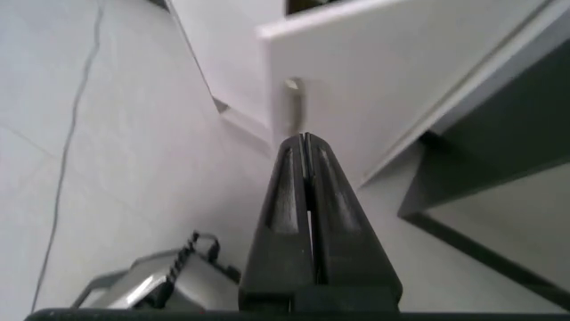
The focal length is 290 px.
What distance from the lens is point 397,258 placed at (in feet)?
3.065

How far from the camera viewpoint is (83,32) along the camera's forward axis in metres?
1.162

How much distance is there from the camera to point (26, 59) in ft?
3.737

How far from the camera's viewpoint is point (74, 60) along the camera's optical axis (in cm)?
112.4

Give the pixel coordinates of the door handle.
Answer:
[293, 98]

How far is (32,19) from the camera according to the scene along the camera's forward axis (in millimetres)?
1200

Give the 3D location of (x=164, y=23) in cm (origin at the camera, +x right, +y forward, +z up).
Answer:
(-48.7, 117.8, 55.8)

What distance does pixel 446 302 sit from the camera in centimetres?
88.6

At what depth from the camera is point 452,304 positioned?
2.892 ft

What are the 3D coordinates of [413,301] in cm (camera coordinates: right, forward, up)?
(40.0, 89.2, -43.6)

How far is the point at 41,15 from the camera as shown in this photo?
3.948 ft
